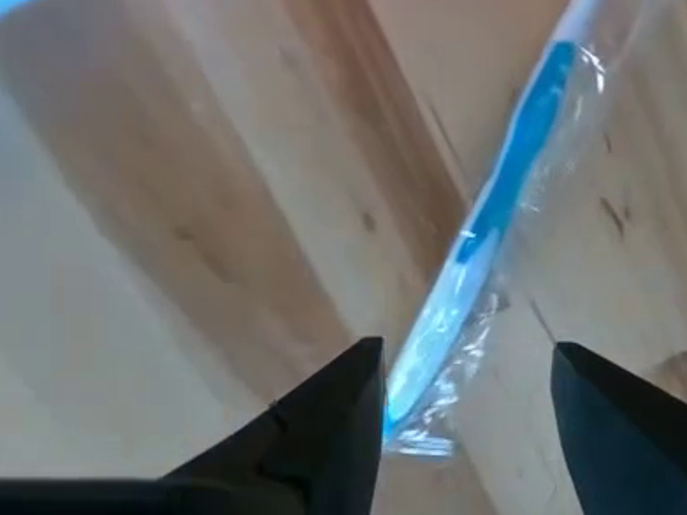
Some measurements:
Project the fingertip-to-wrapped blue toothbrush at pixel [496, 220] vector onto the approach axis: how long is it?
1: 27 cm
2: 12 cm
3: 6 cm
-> 3
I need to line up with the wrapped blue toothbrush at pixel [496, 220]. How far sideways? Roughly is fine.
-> 1 cm to the right
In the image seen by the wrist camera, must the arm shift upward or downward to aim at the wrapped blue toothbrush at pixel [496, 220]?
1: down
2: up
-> 2
